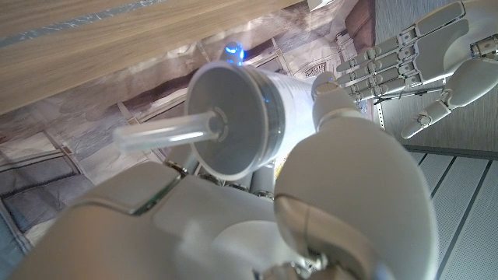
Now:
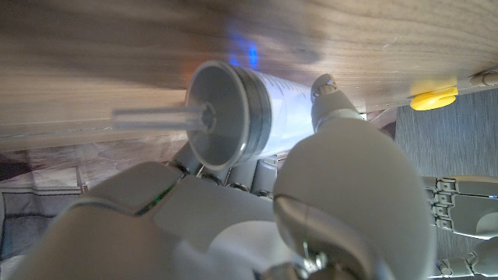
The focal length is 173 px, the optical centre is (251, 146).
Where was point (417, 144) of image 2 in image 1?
[400, 16]
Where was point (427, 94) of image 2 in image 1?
out of view
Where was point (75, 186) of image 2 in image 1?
[54, 150]
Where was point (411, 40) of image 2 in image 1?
out of view
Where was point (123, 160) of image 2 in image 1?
[89, 109]
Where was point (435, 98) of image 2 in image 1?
out of view
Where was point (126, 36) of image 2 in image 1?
out of view
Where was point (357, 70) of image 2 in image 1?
out of view
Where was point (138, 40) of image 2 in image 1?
out of view
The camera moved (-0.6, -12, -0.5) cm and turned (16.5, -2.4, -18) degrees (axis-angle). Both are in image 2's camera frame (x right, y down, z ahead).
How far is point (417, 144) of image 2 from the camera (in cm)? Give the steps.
In image 1: (400, 16)
Lens distortion: small, but non-square pixels can throw off triangulation
Depth by eye ~ 164.5 cm
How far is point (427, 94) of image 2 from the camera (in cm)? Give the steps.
In image 1: out of view, so can't triangulate
Depth by eye ~ 41.5 cm
